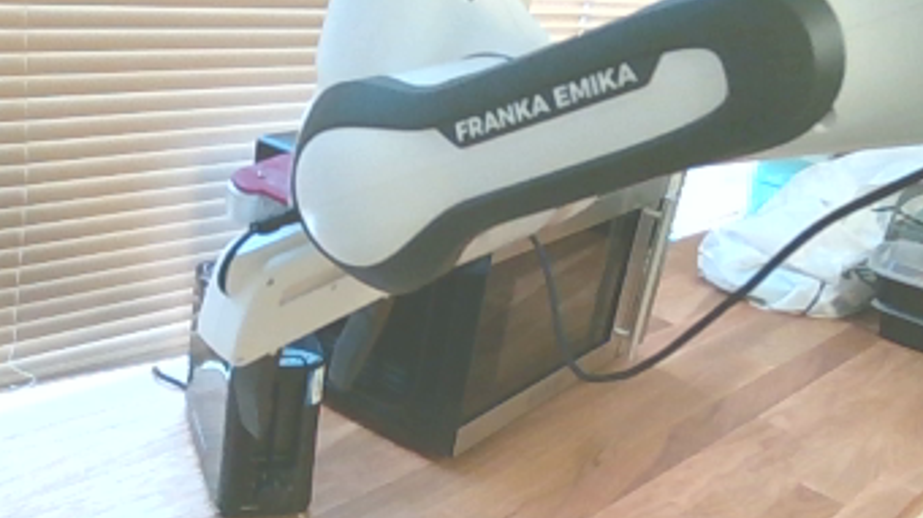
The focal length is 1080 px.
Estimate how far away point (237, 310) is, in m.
0.616
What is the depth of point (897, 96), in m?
0.377
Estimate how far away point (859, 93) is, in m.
0.377
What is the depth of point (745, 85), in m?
0.378
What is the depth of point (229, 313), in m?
0.621
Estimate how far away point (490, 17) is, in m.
0.538
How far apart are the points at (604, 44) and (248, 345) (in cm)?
30.7
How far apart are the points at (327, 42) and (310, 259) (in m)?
0.123
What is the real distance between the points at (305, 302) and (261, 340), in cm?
3.6
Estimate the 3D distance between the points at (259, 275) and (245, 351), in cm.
5.3
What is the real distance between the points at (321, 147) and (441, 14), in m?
0.112
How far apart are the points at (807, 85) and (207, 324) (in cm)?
37.7
